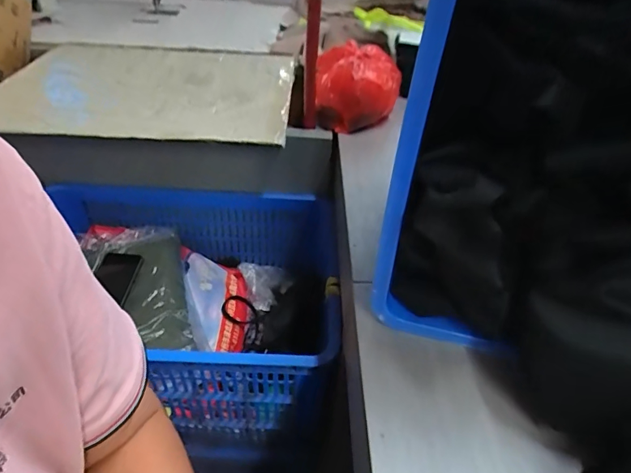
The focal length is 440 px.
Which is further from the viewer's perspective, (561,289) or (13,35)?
(13,35)

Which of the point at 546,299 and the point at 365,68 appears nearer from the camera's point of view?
the point at 546,299

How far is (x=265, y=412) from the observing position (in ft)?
2.481

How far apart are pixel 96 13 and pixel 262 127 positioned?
92.7 centimetres

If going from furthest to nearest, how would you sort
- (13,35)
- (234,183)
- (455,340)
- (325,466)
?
(13,35), (234,183), (325,466), (455,340)

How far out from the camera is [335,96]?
0.845 m

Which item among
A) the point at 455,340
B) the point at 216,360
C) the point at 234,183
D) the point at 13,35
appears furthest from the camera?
the point at 13,35

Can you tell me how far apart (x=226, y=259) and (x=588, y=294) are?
2.485 ft

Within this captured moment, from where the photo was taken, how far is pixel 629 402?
360mm

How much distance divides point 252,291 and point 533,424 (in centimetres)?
66.8

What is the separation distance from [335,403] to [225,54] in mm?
816

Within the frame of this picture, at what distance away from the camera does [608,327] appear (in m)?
0.367

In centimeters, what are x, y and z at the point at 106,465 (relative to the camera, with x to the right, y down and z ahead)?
(-15.2, 16.7, 32.3)

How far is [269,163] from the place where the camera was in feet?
2.751

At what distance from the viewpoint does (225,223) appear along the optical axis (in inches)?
37.34

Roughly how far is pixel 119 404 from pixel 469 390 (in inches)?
13.06

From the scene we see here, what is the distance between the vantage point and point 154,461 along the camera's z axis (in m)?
0.332

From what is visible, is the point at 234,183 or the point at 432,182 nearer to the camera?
the point at 432,182

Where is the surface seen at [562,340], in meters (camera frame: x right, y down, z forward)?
(0.212, 0.089, 0.380)

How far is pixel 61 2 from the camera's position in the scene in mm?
1397

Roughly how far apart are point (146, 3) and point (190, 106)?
680mm

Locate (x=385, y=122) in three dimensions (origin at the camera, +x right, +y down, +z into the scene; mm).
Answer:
(138, -225, 874)

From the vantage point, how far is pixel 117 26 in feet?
4.298
